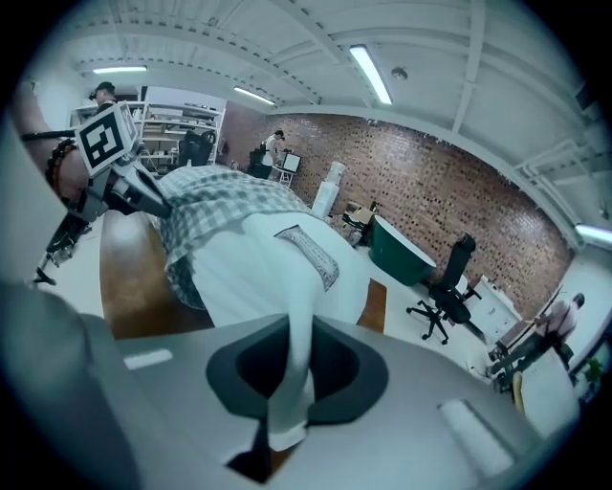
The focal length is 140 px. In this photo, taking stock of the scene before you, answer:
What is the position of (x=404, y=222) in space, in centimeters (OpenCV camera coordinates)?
(186.4, -37.3, 236.7)

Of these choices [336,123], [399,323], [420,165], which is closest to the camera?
[399,323]

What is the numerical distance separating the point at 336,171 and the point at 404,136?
150.6cm

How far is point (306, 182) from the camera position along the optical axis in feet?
11.596

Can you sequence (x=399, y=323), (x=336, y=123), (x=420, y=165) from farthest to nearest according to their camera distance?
(x=336, y=123)
(x=420, y=165)
(x=399, y=323)

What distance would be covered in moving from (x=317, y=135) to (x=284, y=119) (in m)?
1.495

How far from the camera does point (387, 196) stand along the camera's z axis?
2.468 metres

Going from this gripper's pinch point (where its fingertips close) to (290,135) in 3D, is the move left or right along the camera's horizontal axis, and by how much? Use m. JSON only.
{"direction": "left", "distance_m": 0.356}

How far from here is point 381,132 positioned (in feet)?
7.415

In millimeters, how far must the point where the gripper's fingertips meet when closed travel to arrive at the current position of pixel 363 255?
2581

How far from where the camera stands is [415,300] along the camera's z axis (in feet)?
5.689

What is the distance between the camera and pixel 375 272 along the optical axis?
205.9 centimetres

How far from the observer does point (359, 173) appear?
2.712 metres

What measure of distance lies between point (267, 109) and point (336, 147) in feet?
10.147

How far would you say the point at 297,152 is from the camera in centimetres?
351.9

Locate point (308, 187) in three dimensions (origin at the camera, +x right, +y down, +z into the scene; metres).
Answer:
(0.132, -1.398, 3.526)

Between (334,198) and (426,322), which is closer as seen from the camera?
(426,322)

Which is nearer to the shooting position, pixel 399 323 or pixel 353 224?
pixel 399 323

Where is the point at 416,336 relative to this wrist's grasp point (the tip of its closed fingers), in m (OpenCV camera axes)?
(1.225, 0.955, 1.061)

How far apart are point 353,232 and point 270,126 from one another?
14.150 feet

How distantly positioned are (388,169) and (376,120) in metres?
1.116

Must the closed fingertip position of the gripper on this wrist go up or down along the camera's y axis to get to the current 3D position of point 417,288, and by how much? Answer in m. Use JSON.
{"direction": "down", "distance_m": 0.723}

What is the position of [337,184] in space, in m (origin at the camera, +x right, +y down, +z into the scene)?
(0.696, -1.200, 2.828)

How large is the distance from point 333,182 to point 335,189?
0.460 feet

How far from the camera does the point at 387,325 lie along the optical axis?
1.219 meters

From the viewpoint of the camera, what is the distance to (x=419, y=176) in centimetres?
205.0

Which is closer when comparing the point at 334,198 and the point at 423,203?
the point at 423,203
